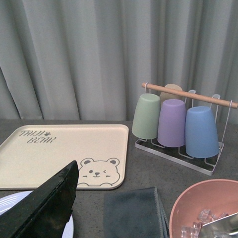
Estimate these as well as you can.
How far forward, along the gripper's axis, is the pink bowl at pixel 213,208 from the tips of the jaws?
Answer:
0.158 m.
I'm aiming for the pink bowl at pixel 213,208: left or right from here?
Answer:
Right.
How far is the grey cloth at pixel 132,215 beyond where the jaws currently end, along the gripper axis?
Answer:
0.167 m.
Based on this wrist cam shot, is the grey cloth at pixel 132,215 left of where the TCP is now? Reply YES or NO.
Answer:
YES.
